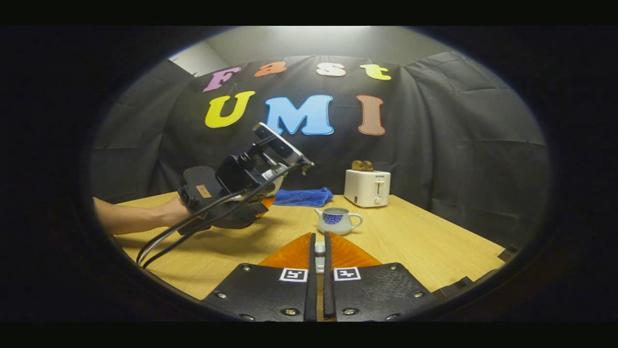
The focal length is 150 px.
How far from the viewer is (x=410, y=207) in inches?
20.65

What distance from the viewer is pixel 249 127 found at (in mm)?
659

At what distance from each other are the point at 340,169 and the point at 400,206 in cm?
35.4

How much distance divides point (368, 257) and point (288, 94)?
0.83 metres

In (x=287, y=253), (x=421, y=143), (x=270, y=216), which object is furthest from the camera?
(x=421, y=143)

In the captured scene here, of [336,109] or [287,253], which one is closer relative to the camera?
[287,253]

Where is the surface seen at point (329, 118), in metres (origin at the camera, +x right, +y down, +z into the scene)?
(0.098, -0.380, 0.650)

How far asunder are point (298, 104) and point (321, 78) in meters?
0.27

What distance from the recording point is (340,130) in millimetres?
662

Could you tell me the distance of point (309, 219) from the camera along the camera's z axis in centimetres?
42.4

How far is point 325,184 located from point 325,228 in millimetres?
409

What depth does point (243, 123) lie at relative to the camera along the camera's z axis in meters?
0.65

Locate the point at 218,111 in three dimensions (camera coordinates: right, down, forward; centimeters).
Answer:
(-54.6, -50.5, 62.5)

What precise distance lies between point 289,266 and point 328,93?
830 mm

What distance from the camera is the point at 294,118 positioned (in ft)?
2.13

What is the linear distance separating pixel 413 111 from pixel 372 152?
0.46 m

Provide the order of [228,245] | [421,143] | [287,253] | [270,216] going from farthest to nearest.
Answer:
[421,143] > [270,216] > [228,245] > [287,253]

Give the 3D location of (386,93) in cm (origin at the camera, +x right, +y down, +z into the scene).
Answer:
(47.5, -64.7, 60.6)

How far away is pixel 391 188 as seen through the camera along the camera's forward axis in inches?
28.17

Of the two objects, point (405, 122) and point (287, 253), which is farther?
point (405, 122)

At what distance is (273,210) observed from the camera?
1.627ft

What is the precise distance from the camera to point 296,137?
2.195ft

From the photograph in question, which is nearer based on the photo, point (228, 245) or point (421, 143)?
point (228, 245)
